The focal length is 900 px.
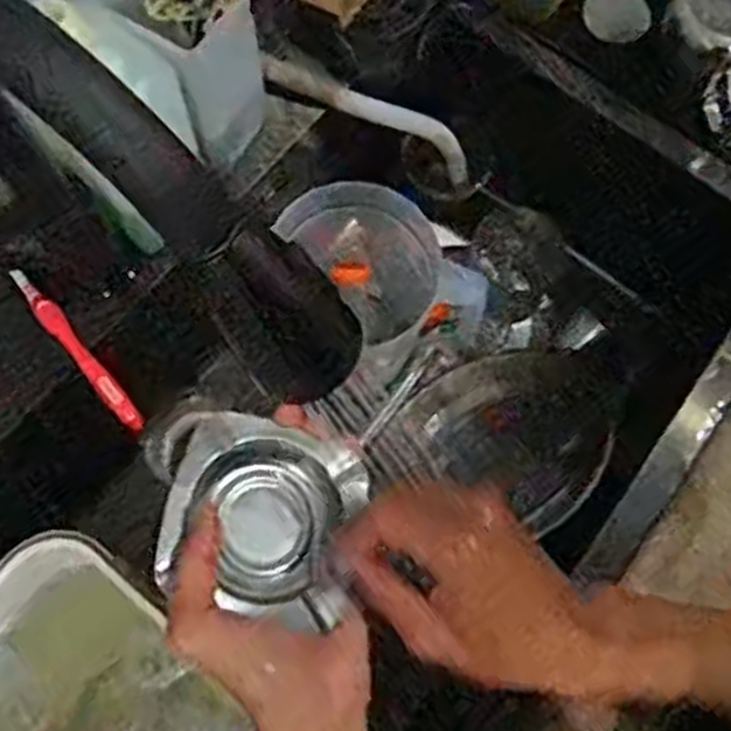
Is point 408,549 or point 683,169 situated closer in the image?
point 408,549

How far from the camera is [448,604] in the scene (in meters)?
0.487

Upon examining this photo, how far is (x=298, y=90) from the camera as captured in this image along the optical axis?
694 mm

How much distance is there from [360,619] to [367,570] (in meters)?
0.034

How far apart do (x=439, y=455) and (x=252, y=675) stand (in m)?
0.398

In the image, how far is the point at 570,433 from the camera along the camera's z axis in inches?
33.36

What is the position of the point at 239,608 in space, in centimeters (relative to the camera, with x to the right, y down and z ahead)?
(-6.4, 12.1, 50.0)

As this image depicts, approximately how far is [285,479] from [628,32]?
0.481m

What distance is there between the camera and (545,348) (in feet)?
2.786

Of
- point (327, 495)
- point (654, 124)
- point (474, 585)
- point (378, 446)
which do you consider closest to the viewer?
point (474, 585)

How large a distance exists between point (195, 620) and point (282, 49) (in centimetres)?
42.2

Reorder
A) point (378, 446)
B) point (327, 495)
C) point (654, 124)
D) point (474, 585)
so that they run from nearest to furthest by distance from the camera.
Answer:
point (474, 585), point (327, 495), point (654, 124), point (378, 446)

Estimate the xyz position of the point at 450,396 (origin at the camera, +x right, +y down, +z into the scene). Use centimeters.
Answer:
(8.0, 2.4, 85.8)

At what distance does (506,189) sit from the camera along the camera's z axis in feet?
2.707

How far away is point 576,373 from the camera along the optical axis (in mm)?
843

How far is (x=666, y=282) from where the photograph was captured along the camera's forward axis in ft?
2.572

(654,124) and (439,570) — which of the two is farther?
(654,124)

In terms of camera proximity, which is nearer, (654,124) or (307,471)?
(307,471)

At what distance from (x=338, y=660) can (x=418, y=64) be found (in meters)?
0.490

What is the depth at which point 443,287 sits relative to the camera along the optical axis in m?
0.856

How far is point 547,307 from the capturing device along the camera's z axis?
0.845 m

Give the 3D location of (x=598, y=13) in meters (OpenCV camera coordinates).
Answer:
(0.203, -0.304, 0.734)

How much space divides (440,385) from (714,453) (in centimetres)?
28.3
